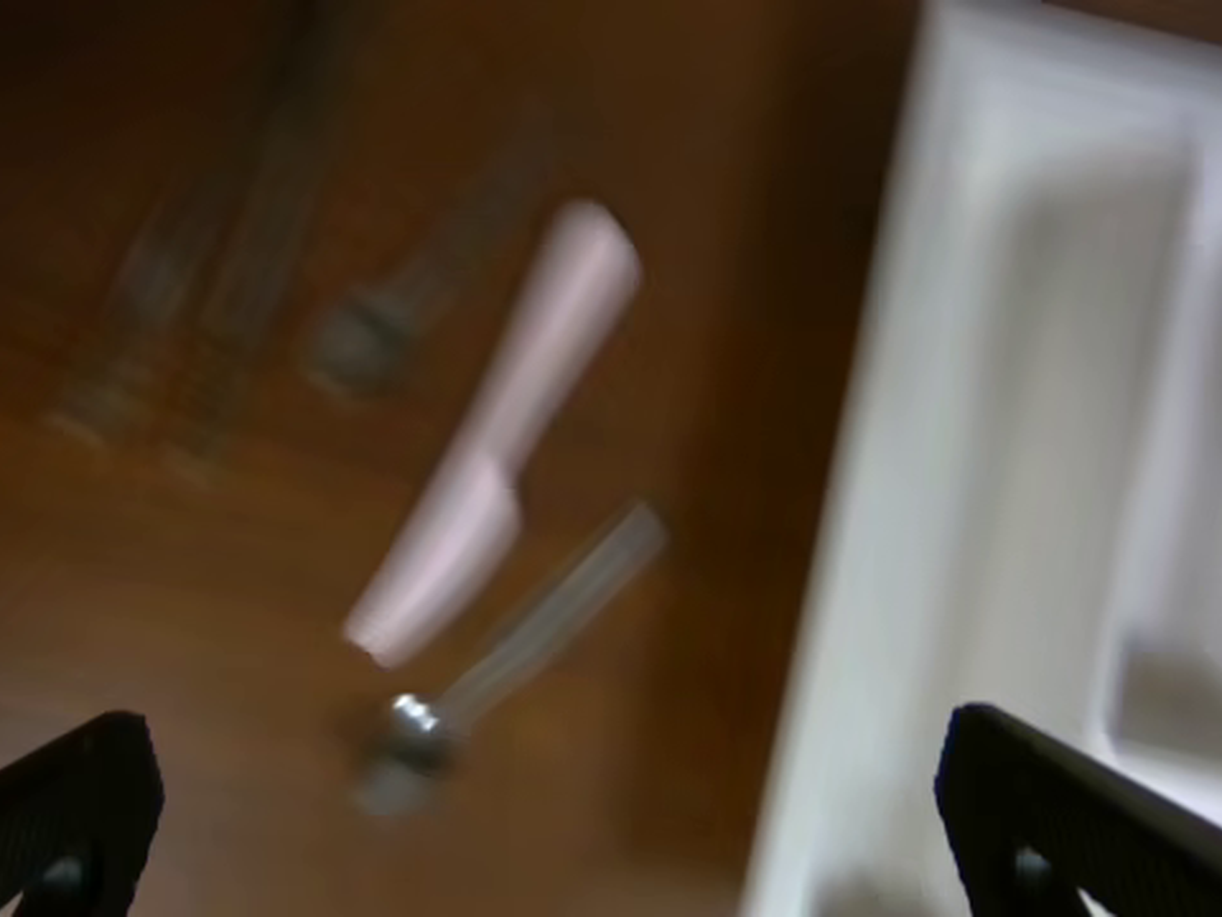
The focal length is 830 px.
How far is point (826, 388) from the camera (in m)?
0.301
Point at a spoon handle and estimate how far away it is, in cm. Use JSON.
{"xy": [630, 546], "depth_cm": 29.6}
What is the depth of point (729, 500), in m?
0.298
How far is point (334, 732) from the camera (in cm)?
28.9
